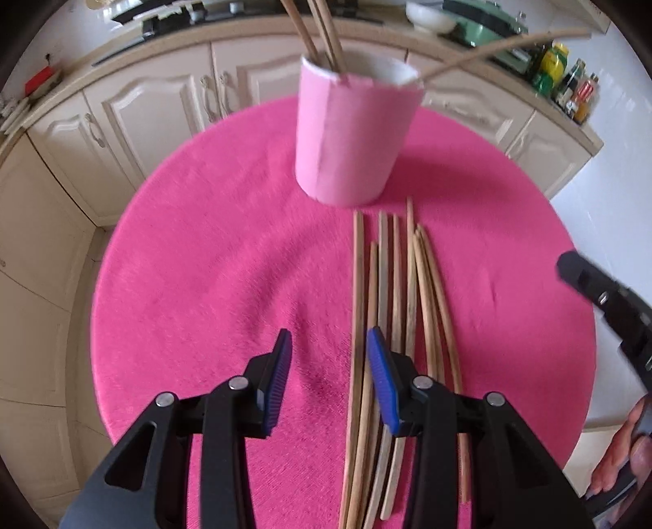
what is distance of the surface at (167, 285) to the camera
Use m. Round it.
0.16 m

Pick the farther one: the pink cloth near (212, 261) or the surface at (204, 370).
the pink cloth near (212, 261)

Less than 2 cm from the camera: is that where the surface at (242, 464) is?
no

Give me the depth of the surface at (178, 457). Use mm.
48 mm

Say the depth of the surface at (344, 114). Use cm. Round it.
12 cm

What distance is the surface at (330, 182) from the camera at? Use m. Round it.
0.18 m

